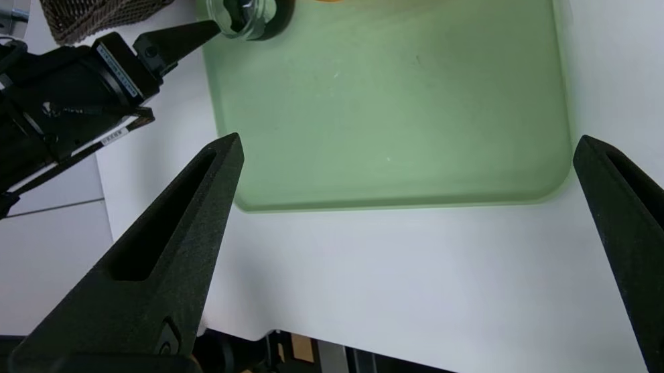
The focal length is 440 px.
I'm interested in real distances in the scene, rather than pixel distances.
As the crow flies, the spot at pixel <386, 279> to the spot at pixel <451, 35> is 8.5 inches.
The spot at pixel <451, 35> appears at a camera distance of 11.9 inches.
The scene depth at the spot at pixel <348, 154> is 15.4 inches.
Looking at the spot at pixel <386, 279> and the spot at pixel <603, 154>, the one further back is the spot at pixel <386, 279>.
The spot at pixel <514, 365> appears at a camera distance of 12.5 inches.
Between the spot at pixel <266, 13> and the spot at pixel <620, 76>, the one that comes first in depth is the spot at pixel <620, 76>.
